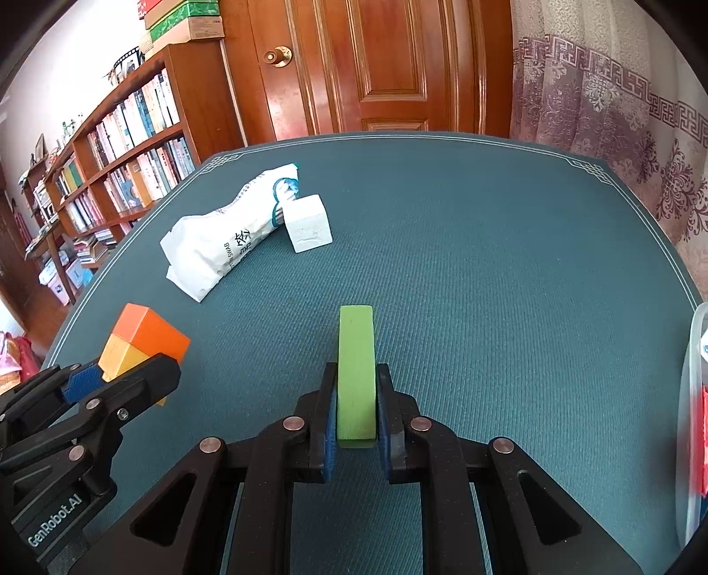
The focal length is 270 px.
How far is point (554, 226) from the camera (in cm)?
19.2
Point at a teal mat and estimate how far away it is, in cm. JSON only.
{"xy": [487, 274], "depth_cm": 16.8}
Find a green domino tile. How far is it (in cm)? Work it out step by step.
Location: (355, 367)
Edge pixels: (336, 376), (376, 376)
Span in pixels = 376 - 336 = 40 px
Physical span ≈ 1.5 cm
Distance = focal length × physical span / span in pixels = 270 × 1.5 / 40 = 10.1 cm
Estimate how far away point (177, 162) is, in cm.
70.2
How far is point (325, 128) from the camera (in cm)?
70.5
